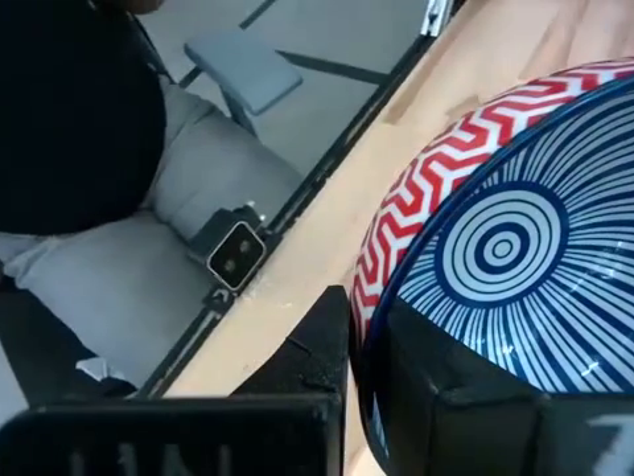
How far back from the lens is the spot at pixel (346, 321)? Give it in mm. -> ~85 millimeters
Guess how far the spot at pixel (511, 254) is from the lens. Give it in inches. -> ~5.2 inches
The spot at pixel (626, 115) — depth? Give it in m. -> ~0.104 meters
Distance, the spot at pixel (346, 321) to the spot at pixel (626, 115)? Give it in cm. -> ~8.6 centimeters
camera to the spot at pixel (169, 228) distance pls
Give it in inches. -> ~28.6 inches
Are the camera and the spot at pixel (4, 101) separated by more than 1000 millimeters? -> No
